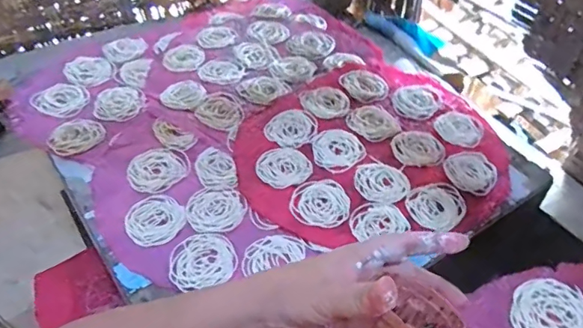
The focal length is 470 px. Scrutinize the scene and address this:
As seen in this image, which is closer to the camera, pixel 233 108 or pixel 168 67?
pixel 233 108

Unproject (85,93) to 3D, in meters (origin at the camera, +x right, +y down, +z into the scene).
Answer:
(-0.298, -0.101, 0.717)

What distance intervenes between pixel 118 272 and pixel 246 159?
20.9 centimetres

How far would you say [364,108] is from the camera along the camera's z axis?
686mm

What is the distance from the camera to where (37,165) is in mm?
979

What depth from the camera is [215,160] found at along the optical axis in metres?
0.62

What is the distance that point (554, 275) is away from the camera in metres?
0.41

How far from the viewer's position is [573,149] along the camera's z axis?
0.79m

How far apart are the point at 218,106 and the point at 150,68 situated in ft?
0.53

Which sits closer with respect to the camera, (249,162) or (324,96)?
(249,162)

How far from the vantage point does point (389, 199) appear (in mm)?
566

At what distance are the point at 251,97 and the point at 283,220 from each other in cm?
22.9

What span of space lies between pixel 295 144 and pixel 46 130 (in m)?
0.34

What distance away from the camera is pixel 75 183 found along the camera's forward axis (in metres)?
0.59

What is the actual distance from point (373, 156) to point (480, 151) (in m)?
0.15

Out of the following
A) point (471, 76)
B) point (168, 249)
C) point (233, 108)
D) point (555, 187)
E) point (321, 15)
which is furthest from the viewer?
point (471, 76)

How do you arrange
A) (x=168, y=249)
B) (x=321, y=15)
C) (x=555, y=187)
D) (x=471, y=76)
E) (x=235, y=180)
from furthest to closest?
(x=471, y=76) → (x=321, y=15) → (x=555, y=187) → (x=235, y=180) → (x=168, y=249)

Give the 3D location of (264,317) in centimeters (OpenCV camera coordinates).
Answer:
(-1.6, 9.4, 28.2)

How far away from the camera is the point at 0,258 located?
3.409ft

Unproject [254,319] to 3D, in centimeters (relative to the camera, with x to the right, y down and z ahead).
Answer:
(-2.3, 9.6, 28.7)

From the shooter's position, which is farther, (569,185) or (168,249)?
(569,185)

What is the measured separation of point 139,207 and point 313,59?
379 millimetres

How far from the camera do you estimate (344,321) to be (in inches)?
11.75
